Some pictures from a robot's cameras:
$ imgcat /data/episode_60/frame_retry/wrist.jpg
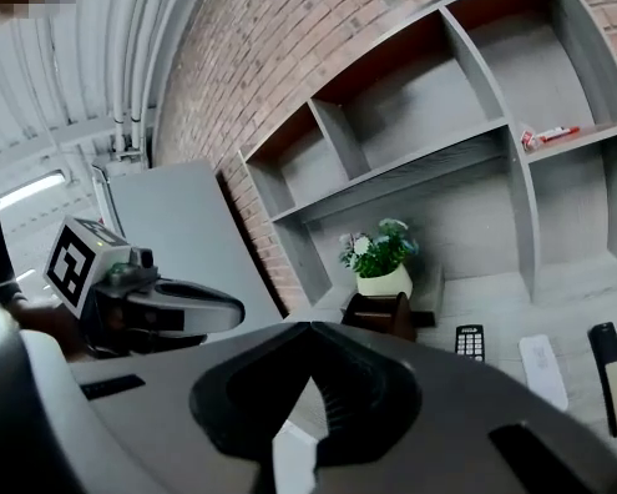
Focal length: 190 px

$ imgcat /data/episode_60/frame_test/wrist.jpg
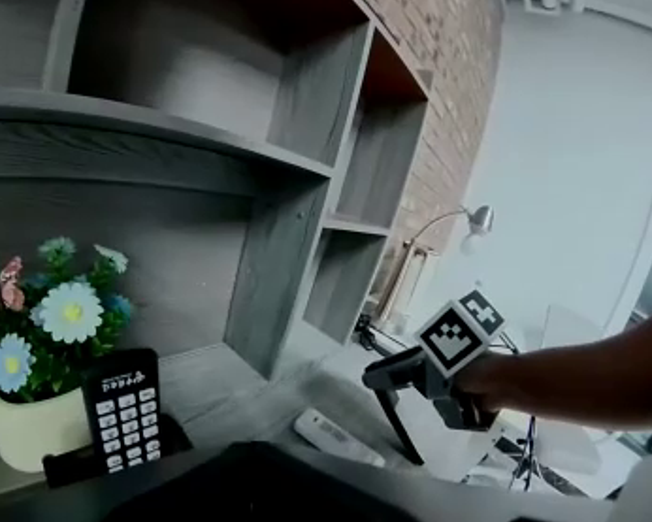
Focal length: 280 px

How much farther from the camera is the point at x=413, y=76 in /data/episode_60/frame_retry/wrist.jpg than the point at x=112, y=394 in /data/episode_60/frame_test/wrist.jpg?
16.8 cm.
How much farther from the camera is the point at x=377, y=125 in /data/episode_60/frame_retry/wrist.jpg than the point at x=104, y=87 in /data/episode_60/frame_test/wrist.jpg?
17.2 cm.
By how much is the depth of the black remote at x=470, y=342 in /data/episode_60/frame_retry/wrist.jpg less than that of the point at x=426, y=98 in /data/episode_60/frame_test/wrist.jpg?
27.9 cm.
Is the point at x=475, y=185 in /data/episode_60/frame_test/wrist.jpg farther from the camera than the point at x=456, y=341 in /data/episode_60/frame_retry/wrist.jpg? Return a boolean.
True
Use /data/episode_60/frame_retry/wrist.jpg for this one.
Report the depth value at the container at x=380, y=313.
31.3 cm.
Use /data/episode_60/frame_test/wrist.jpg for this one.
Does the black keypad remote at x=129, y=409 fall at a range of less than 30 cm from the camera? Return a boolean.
True
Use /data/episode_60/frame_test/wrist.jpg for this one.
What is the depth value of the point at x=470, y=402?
31.7 cm.
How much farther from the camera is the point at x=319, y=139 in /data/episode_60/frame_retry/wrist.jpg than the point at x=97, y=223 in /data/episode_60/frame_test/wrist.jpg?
25.1 cm.
